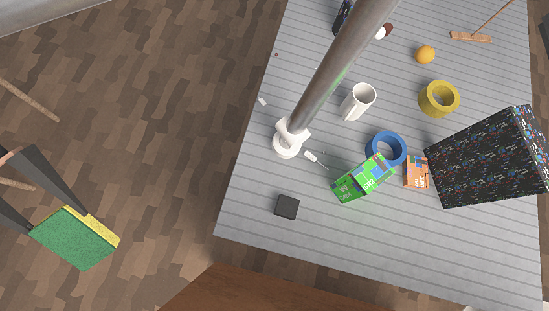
1. I want to know how far the block at pixel <286, 207> is from the camera. Use a full sentence.
Measured from the camera, the block at pixel <286, 207> is 72.4 centimetres away.
2. I want to know how far the box at pixel <491, 160> is from the camera. Use a full sentence.
Measured from the camera, the box at pixel <491, 160> is 64.4 centimetres away.
3. I want to know how far the surface at <413, 181> is from the camera. Use a full sentence.
Measured from the camera, the surface at <413, 181> is 80.0 centimetres away.
4. I want to know how far the mug at pixel <355, 106> is from the camera. Use a full sentence.
Measured from the camera, the mug at pixel <355, 106> is 77.4 centimetres away.
5. I want to know how far the surface at <8, 174> is from the camera. Use a full sentence.
Measured from the camera, the surface at <8, 174> is 139.6 centimetres away.
